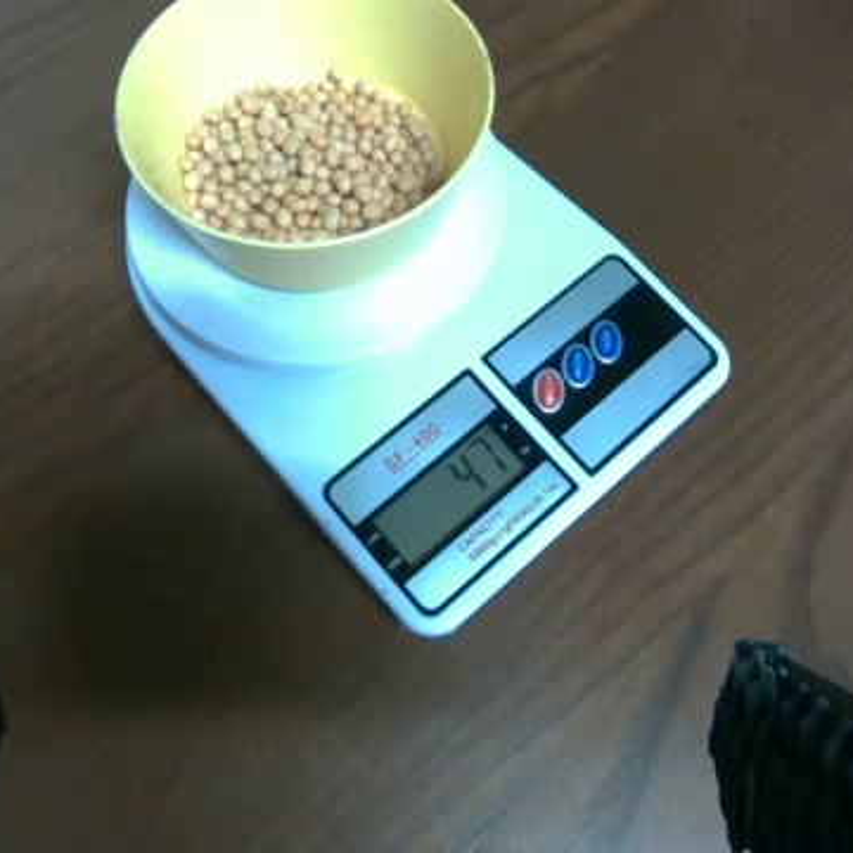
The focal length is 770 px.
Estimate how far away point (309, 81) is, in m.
0.289
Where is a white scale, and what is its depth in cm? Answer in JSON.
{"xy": [458, 392], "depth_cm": 26.6}
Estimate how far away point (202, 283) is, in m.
0.264
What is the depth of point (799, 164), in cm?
32.3
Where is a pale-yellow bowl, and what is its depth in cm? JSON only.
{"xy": [221, 46], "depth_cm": 27.0}
